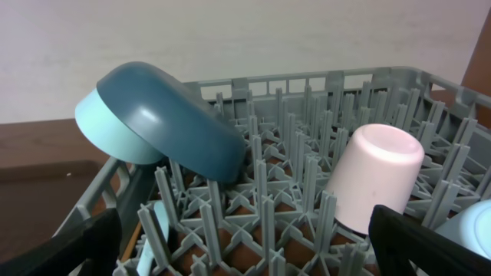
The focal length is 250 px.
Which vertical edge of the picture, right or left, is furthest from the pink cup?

left

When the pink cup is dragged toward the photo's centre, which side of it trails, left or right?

right

